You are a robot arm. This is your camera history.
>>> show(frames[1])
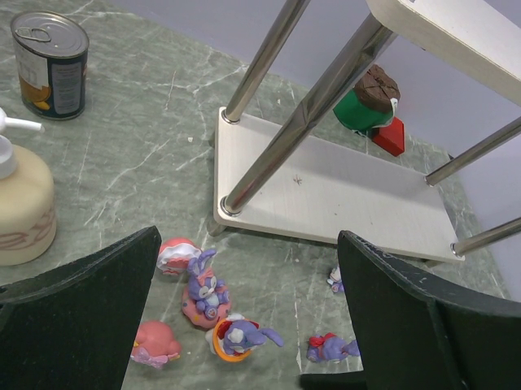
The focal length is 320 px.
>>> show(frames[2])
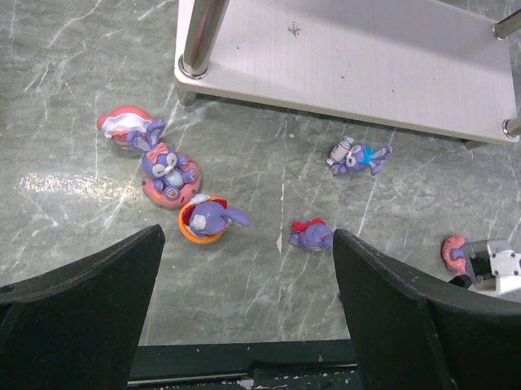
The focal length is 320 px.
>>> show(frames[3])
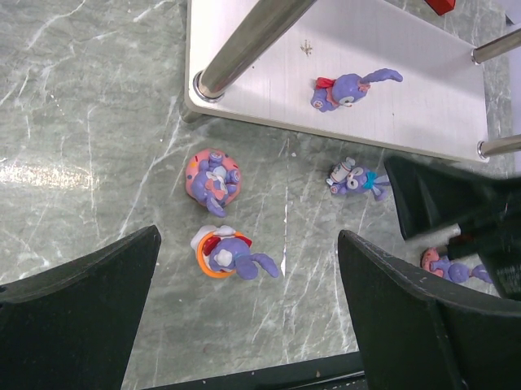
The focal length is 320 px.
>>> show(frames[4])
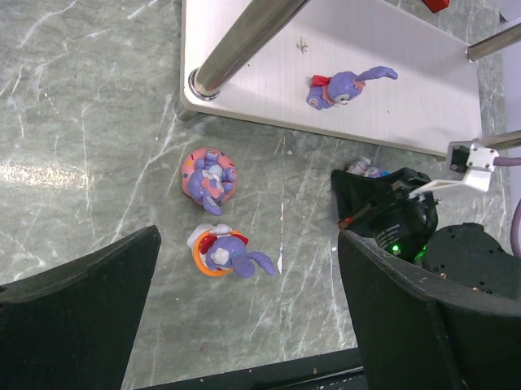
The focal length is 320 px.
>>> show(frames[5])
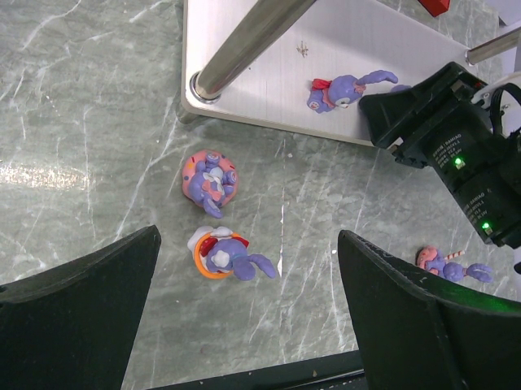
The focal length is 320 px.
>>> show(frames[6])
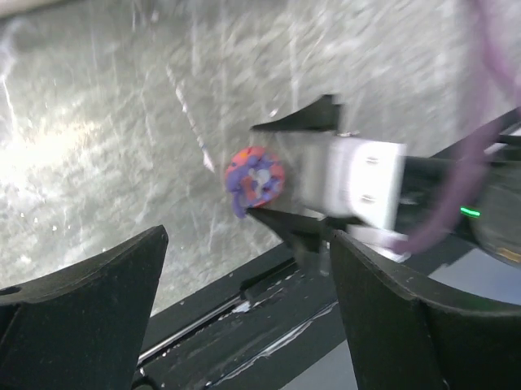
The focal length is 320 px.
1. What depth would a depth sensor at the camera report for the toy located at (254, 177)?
0.30 meters
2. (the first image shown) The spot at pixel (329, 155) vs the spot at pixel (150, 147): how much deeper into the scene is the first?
0.09 meters
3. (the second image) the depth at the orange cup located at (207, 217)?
0.29 meters
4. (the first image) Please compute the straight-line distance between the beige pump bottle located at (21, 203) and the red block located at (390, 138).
0.75 meters
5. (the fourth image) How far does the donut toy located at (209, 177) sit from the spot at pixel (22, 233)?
0.16 meters
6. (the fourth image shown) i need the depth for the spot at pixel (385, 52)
0.42 meters
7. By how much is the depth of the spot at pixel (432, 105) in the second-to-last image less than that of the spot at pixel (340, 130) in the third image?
0.07 meters
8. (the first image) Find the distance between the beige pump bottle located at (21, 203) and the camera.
0.25 meters
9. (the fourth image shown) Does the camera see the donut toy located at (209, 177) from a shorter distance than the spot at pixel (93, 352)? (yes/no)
No
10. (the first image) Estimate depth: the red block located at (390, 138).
0.78 meters
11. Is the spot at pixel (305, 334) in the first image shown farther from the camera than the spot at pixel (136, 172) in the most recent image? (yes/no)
Yes
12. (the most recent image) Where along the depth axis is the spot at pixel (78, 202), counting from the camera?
0.28 meters
